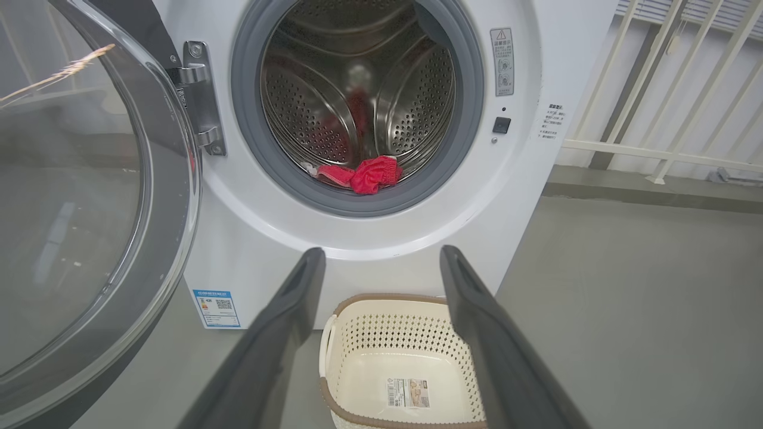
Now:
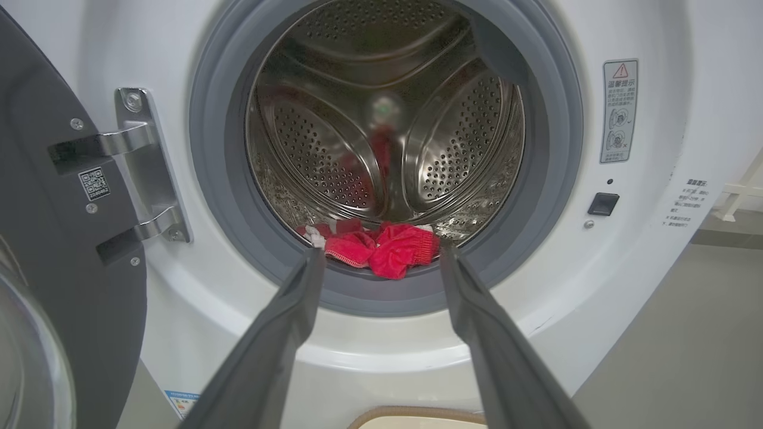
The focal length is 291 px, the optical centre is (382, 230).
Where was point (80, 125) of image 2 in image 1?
[174, 59]
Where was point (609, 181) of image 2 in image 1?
[503, 109]
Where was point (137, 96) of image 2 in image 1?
[199, 47]
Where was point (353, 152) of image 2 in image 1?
[334, 112]
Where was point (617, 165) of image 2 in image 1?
[506, 98]
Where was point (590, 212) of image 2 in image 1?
[494, 131]
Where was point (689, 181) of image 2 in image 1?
[550, 105]
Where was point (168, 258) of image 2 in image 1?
[209, 168]
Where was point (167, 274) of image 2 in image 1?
[208, 180]
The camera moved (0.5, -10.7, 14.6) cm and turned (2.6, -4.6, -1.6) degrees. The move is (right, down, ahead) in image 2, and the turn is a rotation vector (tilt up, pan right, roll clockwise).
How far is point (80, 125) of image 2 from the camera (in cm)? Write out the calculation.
In image 1: (174, 59)
Lens distortion: too large to triangulate
Estimated depth ≈ 17.9 cm
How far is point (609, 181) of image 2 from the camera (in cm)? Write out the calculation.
In image 1: (503, 109)
Lens distortion: small
Without the rotation = (503, 109) rotated by (-2.6, 4.6, 1.6) degrees = (532, 124)
Shift in x = 532 - 609 = -77 px
Pixels from centre = 532 - 382 = 150 px
Depth = (focal length × move right - pixels from centre × move ahead) / shift = (291 × 0.5 - 150 × 14.6) / (-77) = (145.5 - 2190) / (-77) = -2044.5 / (-77) = 26.6 cm
